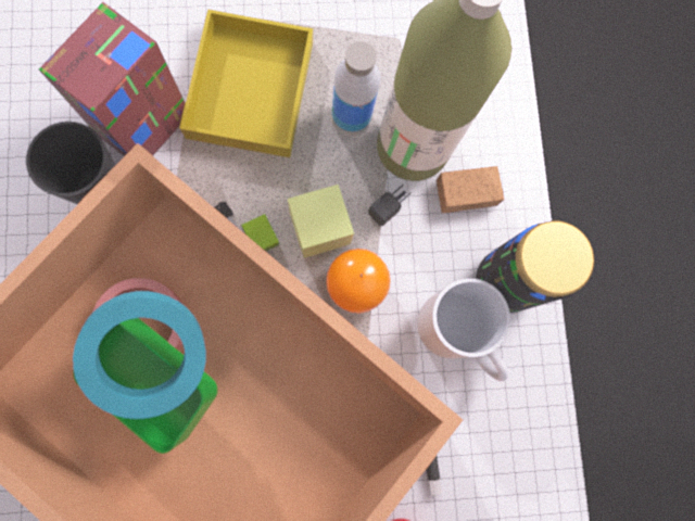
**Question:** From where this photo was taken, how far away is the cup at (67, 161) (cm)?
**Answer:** 67.3 cm.

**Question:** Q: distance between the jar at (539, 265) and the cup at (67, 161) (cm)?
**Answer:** 49.6 cm.

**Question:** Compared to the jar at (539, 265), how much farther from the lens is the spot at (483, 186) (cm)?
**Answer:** 13.8 cm.

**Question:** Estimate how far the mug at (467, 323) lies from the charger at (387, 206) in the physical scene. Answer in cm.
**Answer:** 15.9 cm.

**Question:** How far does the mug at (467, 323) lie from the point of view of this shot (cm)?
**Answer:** 70.5 cm.

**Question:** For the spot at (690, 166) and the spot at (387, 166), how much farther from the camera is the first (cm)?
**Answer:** 90.5 cm.

